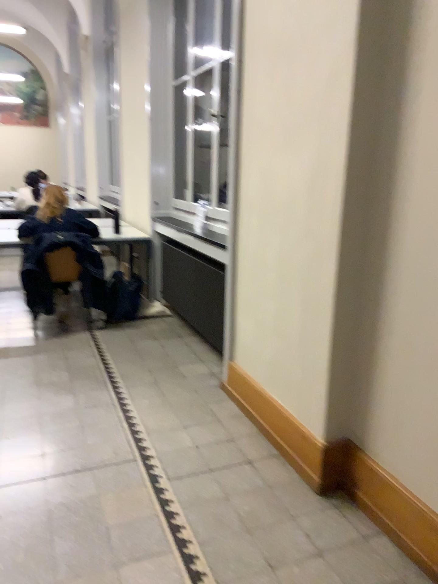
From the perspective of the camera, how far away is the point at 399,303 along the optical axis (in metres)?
1.73

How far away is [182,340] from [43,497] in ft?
6.51

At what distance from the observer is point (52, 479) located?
2098mm

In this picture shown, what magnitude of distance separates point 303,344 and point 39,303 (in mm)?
2515

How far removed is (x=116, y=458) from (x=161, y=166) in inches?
111

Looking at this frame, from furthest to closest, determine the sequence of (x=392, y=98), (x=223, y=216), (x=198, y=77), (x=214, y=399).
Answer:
(x=198, y=77) > (x=223, y=216) > (x=214, y=399) > (x=392, y=98)

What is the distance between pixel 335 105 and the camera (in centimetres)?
181

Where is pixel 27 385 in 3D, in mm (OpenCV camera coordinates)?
(-1182, 619, 2998)

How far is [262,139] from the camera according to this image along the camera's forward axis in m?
2.36

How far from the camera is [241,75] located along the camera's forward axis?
8.24ft

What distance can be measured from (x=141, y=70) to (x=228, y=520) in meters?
3.96

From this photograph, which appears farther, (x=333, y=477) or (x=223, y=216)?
(x=223, y=216)

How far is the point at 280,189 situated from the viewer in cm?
222

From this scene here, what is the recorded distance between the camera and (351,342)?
6.55ft

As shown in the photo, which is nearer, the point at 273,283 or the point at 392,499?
the point at 392,499

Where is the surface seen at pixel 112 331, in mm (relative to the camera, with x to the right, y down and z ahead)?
(-893, 380, 4066)

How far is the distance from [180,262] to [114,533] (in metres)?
2.25

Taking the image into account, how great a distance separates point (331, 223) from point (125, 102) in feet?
11.6

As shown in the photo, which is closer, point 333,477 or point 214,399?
point 333,477

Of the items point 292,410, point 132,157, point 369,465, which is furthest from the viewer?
point 132,157

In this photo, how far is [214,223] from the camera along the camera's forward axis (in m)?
3.29

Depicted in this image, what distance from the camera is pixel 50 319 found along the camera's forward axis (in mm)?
3939

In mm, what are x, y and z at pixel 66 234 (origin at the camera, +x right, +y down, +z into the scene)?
(-1230, -410, 3918)
